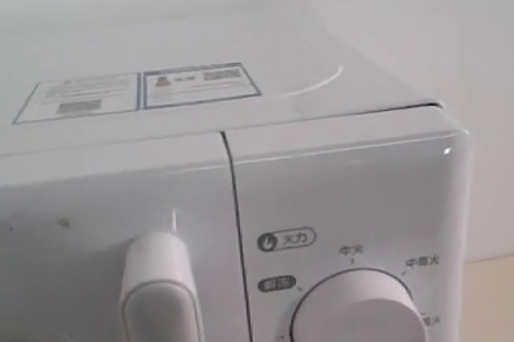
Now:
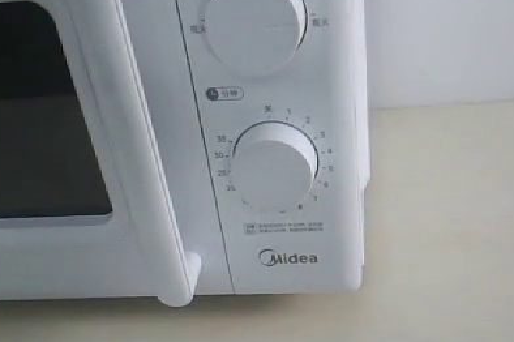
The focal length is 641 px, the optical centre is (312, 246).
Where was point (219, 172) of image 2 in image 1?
out of view
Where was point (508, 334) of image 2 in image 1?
out of view
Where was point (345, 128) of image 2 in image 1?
out of view
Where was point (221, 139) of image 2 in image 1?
out of view
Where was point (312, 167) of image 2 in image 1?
out of view
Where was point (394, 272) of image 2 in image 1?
out of view
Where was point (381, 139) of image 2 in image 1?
hidden
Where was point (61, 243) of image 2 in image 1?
out of view
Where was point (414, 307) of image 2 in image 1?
out of view
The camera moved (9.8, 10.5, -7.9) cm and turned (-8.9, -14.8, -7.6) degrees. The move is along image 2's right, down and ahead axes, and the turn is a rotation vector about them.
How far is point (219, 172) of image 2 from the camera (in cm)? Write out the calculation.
Match in image 1: out of view, so can't triangulate
Estimated depth ≈ 35.3 cm
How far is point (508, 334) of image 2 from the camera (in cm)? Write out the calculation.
Match in image 1: out of view, so can't triangulate
Estimated depth ≈ 38.5 cm
